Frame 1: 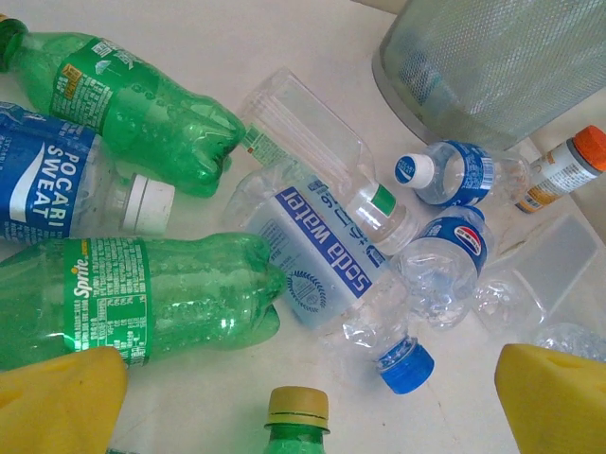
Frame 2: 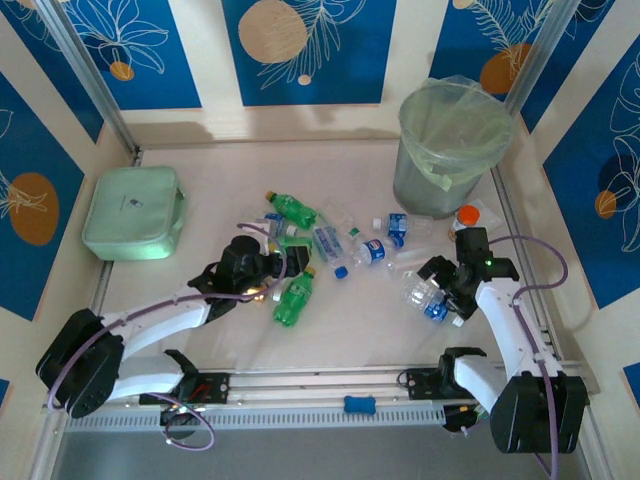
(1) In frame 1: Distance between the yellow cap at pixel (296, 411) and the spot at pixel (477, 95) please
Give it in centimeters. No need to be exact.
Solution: 36
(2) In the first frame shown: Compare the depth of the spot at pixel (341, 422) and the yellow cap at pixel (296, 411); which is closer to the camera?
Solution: yellow cap at pixel (296, 411)
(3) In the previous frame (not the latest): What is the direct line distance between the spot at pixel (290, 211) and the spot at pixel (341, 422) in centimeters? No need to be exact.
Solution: 13
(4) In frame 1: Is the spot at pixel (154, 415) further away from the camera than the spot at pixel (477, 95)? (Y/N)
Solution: N
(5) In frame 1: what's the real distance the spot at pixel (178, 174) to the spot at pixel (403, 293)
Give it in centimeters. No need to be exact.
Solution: 15
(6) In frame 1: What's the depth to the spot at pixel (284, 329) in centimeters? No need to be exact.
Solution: 24
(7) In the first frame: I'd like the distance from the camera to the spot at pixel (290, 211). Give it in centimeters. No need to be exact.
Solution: 21
